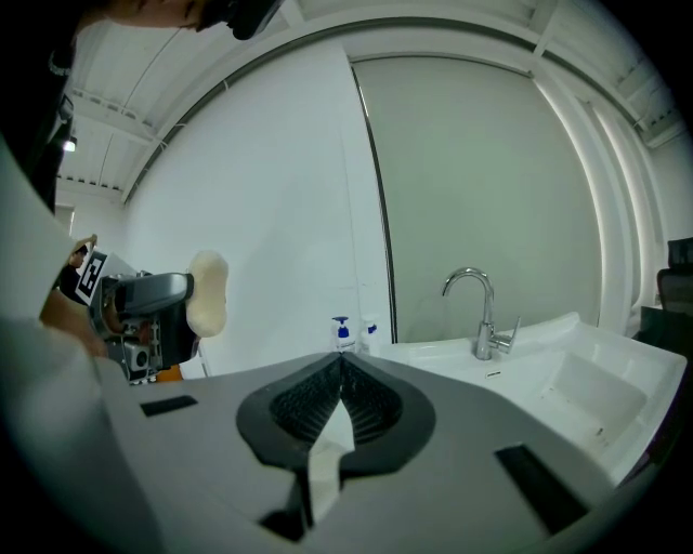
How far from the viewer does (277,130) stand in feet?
1.842

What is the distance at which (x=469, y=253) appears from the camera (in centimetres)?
55.6

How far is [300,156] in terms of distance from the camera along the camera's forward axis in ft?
1.754

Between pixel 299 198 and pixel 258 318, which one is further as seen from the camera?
pixel 258 318

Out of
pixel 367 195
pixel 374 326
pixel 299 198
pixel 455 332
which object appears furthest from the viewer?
pixel 455 332

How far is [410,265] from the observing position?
24.36 inches

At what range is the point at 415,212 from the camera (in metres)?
0.601

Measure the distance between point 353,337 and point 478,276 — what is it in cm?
36.5

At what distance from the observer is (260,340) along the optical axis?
59.7cm

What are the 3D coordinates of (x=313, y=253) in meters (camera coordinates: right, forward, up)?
(-0.103, 0.528, 0.069)

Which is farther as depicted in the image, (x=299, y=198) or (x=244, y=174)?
(x=244, y=174)

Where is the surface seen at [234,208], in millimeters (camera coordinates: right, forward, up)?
(-488, 616, 295)

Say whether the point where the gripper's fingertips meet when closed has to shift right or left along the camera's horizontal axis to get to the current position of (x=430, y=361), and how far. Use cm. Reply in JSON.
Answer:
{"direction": "right", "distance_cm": 24.9}

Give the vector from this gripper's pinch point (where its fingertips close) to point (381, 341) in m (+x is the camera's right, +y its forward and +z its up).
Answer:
(0.120, 0.371, -0.152)

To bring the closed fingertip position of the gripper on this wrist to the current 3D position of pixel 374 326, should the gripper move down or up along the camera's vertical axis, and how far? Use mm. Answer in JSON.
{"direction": "down", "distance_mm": 84}

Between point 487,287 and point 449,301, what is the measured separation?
0.265m

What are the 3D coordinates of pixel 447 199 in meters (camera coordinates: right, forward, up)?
(0.416, 0.565, 0.305)

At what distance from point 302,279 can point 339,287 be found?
13.0 cm

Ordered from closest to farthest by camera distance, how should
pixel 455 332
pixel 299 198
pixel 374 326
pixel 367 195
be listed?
pixel 374 326
pixel 367 195
pixel 299 198
pixel 455 332

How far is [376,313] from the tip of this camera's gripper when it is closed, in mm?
396

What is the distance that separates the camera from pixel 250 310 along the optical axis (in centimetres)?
60.2

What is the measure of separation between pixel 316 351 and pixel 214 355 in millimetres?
635

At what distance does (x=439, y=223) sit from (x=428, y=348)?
466 millimetres

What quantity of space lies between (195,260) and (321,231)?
41.4cm

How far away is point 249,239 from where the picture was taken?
594mm

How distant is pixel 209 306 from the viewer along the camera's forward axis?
143 millimetres
